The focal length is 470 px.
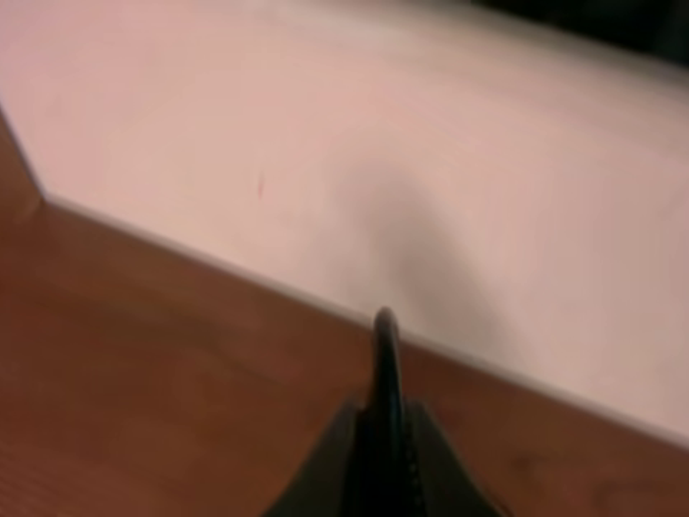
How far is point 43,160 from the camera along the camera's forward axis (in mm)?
649

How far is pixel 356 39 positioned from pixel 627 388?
1.561ft

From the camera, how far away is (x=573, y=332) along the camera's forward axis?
486 millimetres

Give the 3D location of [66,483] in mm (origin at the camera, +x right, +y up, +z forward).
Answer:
(-265, -215, 466)

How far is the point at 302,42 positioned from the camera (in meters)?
0.388

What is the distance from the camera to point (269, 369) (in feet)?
1.842

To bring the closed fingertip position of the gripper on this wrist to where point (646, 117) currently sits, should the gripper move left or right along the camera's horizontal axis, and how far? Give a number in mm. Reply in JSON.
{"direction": "right", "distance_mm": 211}

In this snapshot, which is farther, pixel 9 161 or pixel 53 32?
pixel 9 161

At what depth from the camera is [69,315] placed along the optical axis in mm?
587

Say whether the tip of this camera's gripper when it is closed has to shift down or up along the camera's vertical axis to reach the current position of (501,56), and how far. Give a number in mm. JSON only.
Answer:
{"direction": "up", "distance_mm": 181}

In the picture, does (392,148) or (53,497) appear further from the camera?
(53,497)

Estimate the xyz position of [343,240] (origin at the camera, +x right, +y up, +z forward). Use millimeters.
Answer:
(0, 20, 530)

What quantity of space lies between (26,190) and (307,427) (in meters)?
0.507

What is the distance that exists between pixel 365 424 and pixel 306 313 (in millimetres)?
543

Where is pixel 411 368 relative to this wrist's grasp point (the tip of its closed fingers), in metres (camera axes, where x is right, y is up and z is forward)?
(0.077, -0.103, 0.483)

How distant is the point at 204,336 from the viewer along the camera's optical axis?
58.3cm

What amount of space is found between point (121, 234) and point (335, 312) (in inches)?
12.66

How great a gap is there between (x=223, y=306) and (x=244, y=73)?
11.82 inches

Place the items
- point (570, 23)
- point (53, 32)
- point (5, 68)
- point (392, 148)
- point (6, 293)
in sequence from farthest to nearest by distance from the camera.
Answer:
point (6, 293), point (5, 68), point (53, 32), point (392, 148), point (570, 23)

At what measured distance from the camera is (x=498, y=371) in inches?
22.83

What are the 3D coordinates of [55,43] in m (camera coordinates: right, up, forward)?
(-0.296, 0.221, 0.501)

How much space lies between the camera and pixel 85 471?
0.473 m

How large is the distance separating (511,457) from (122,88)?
0.584 m

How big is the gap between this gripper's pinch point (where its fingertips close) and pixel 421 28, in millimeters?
326

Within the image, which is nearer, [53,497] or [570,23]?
[570,23]

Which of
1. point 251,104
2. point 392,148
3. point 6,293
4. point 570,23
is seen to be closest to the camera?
point 570,23

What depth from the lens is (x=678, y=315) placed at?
1.370ft
